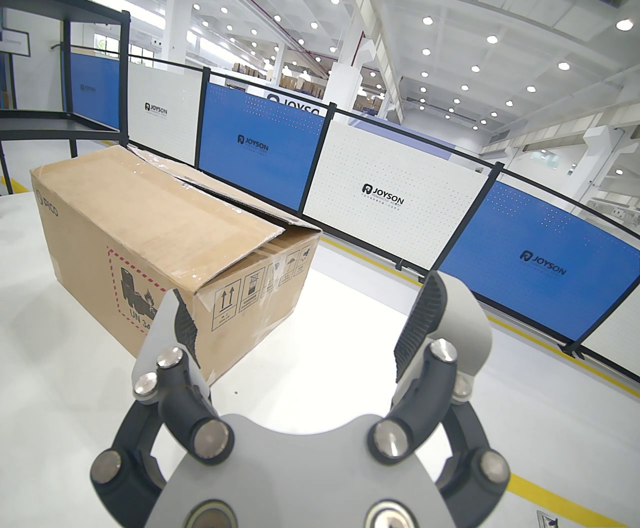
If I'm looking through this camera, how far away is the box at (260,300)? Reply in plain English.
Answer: The estimated depth of the box at (260,300) from the camera is 29.4 centimetres.
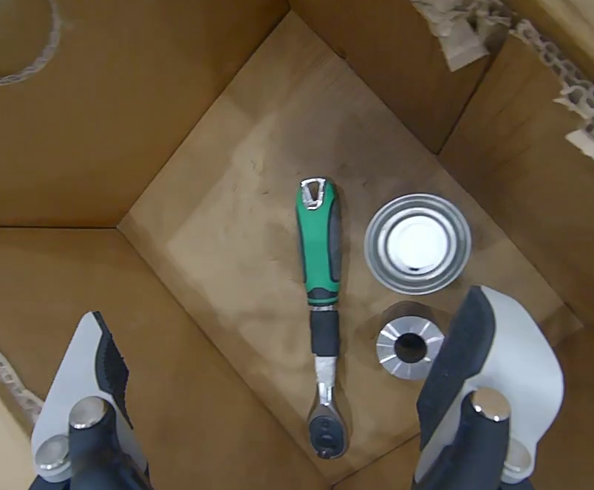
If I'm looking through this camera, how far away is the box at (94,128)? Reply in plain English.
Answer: The estimated depth of the box at (94,128) from the camera is 21.9 centimetres.
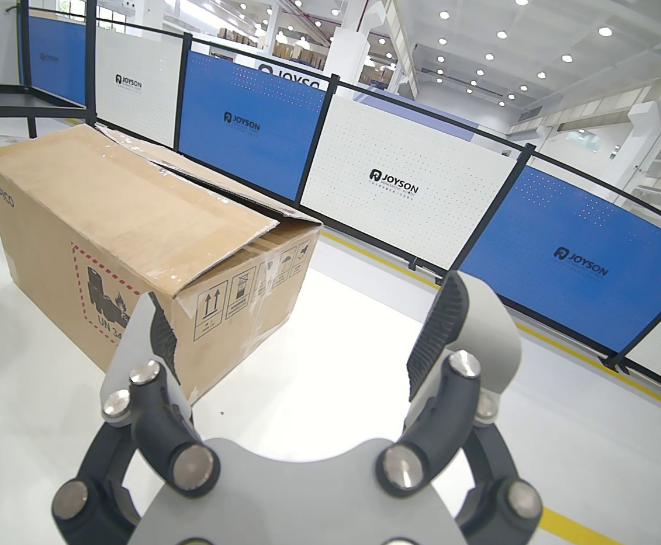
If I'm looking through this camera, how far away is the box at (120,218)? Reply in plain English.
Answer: The estimated depth of the box at (120,218) from the camera is 21.2 centimetres.
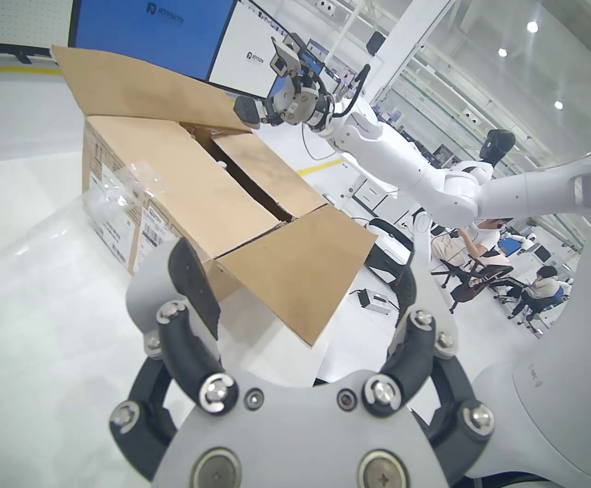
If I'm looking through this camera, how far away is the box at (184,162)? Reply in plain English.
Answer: The estimated depth of the box at (184,162) from the camera is 27.4 centimetres.
